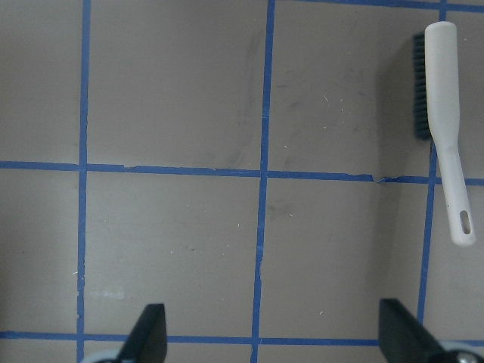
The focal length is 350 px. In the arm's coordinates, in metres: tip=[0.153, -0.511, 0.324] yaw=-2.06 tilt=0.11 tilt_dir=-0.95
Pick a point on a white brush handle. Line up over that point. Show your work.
White brush handle: pixel (441, 34)
Going straight down, the gripper lands at: (243, 223)
Gap right in the image ≈ 0.242 m
Gap up in the image ≈ 0.231 m
Image right, in the arm's axes = (cos(yaw), sin(yaw)) = (cos(-2.06), sin(-2.06)) = (-0.470, -0.883)
Image up, in the arm's axes = (-sin(yaw), cos(yaw)) = (0.883, -0.470)
Move = gap right × image right + gap up × image up = 0.242 × (-0.470, -0.883) + 0.231 × (0.883, -0.470) = (0.090, -0.322) m
Target = tip + move = (0.153, -0.511) + (0.090, -0.322) = (0.243, -0.833) m
Length of the move = √(0.090² + (-0.322)²) = 0.334 m
Lined up before the move (within 0.02 m)? 0.334 ≥ 0.02, so no
